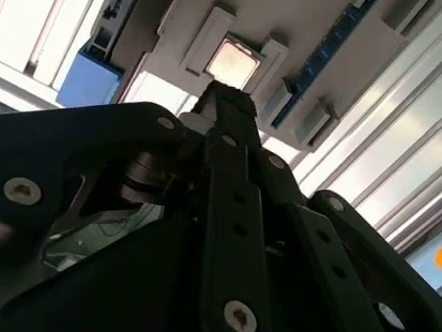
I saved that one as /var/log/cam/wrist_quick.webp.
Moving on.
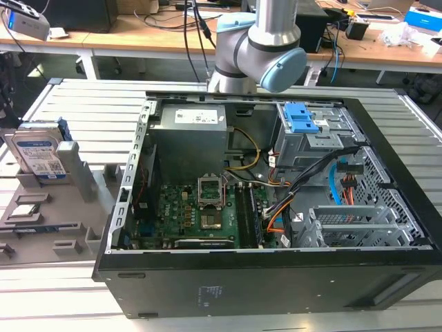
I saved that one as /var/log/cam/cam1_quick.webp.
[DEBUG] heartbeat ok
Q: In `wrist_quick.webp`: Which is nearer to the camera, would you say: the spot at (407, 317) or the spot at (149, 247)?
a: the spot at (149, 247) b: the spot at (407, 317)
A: a
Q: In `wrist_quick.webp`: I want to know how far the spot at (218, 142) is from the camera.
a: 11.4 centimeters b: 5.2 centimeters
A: a
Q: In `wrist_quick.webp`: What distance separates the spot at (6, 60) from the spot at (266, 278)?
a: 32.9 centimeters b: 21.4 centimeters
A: a
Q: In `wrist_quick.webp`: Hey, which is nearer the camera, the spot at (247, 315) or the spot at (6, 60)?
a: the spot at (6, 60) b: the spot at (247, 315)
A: b
